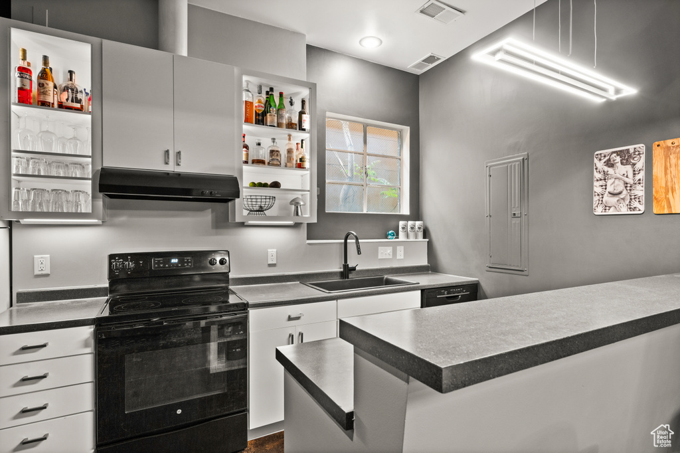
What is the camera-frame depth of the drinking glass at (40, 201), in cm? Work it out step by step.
Edges: (39, 188), (39, 211)
Real size parallel to the image plane ≈ 13.6 cm
Apparent size = 211 - 188 = 23 px
Focal length ≈ 350 px
Depth = focal length × real size / apparent size = 350 × 13.6 / 23 = 207.0 cm
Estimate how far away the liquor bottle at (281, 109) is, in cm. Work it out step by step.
Edges: (281, 91), (282, 128)
Real size parallel to the image plane ≈ 28.9 cm
Apparent size = √((282 - 281)² + (128 - 91)²) = 37 px
Depth = focal length × real size / apparent size = 350 × 28.9 / 37 = 273.4 cm
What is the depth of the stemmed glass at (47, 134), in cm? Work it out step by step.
Edges: (46, 116), (50, 152)
Real size parallel to the image plane ≈ 21.6 cm
Apparent size = √((50 - 46)² + (152 - 116)²) = 36 px
Depth = focal length × real size / apparent size = 350 × 21.6 / 36 = 210.0 cm
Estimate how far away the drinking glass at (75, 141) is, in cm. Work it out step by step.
Edges: (75, 126), (74, 154)
Real size parallel to the image plane ≈ 17.0 cm
Apparent size = √((75 - 74)² + (154 - 126)²) = 28 px
Depth = focal length × real size / apparent size = 350 × 17.0 / 28 = 212.5 cm
